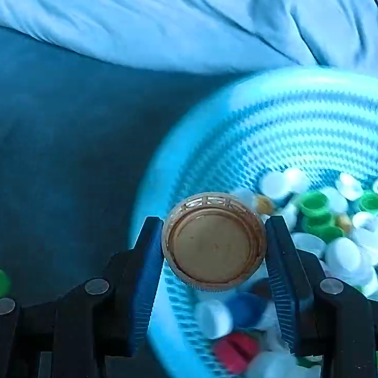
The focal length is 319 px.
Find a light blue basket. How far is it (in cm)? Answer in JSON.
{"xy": [314, 107], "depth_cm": 33.4}
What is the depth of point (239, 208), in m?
0.117
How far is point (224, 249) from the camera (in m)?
0.111
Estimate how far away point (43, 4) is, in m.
0.492
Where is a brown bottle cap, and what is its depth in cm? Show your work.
Pixel: (213, 245)
Edges: (177, 205), (249, 277)
Size in pixels = sqrt((249 - 177)^2 + (277 - 205)^2) = 102 px
Physical size ≈ 3.8 cm
Distance from the camera = focal length * physical size / size in pixels = 319 * 3.8 / 102 = 11.9 cm
